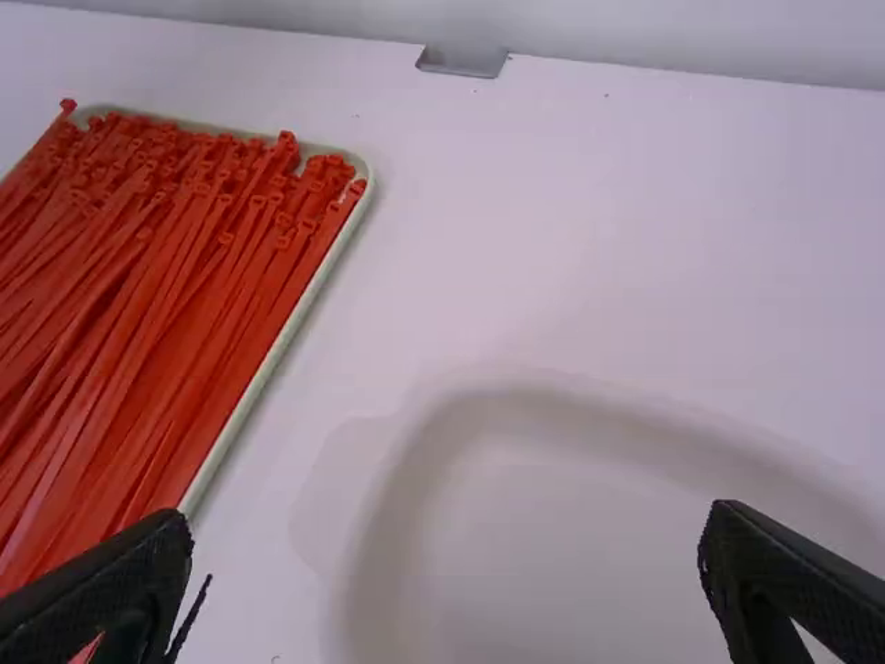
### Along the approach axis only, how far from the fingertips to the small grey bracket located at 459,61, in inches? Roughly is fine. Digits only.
15

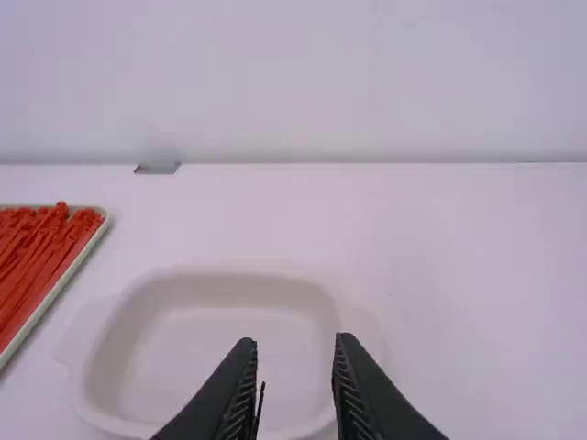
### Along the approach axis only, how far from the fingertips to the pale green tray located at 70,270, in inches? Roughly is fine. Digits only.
9

